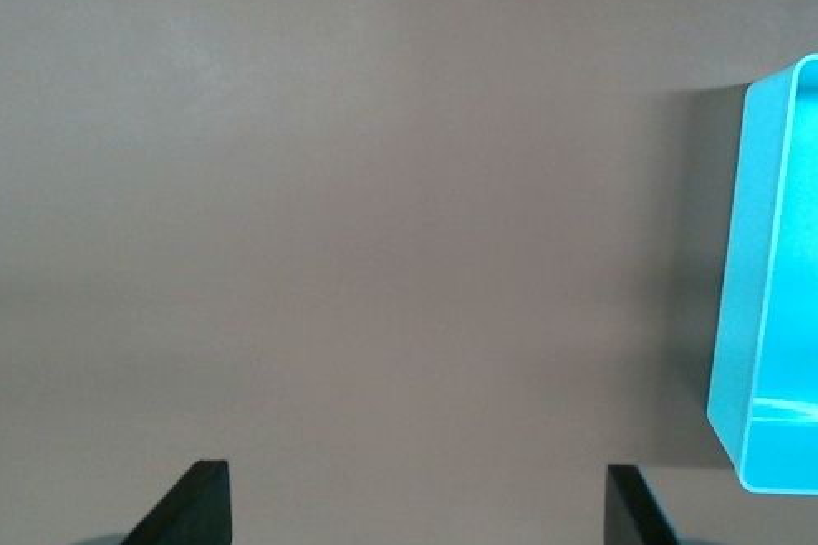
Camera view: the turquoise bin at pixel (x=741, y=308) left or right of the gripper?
That's right.
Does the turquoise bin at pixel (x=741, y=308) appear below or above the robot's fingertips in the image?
The turquoise bin at pixel (x=741, y=308) appears above the robot's fingertips in the image.
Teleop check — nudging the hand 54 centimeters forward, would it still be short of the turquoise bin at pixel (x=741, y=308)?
No
